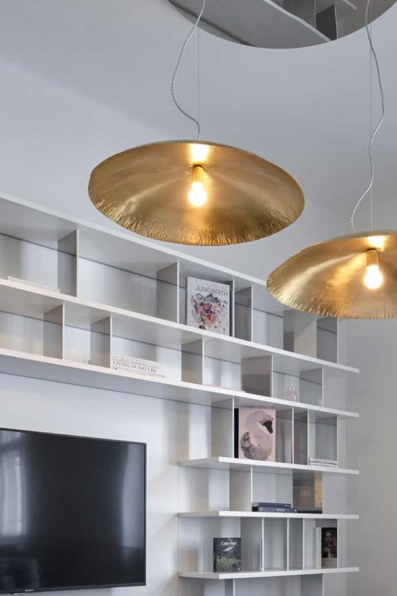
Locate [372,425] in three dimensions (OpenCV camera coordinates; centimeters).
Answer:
(111, 81, 520)

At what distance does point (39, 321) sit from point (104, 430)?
2.07 ft

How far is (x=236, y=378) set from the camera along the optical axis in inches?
186

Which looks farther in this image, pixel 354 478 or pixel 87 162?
pixel 354 478

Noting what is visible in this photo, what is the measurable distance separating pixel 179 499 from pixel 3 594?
1.14m

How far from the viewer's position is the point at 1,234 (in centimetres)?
380

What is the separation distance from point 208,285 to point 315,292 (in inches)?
75.2

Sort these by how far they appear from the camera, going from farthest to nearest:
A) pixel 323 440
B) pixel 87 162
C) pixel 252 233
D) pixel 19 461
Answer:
pixel 323 440, pixel 87 162, pixel 19 461, pixel 252 233

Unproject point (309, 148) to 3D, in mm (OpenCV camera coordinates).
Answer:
(629, -841, 4731)

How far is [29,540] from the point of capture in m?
3.55

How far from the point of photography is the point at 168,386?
13.2 ft

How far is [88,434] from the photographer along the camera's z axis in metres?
3.96

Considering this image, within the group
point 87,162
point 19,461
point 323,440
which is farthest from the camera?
point 323,440

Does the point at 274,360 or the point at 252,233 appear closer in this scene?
the point at 252,233

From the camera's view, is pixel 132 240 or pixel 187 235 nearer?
pixel 187 235

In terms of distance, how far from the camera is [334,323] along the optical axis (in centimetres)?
534

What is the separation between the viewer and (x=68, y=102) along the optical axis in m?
4.21

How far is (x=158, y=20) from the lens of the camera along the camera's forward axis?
3.63m

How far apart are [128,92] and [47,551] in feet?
7.34

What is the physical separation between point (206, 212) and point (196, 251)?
2360 millimetres

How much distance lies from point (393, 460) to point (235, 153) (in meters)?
3.45

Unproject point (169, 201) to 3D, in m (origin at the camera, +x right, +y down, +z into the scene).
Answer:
(-0.08, -0.26, 2.28)

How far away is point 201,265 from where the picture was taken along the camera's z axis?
427 centimetres
